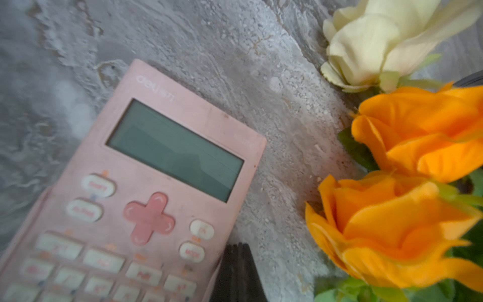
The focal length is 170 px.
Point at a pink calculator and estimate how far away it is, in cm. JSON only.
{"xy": [146, 183], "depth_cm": 7.6}
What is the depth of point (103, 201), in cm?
7.1
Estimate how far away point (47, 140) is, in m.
0.078
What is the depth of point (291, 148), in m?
0.116
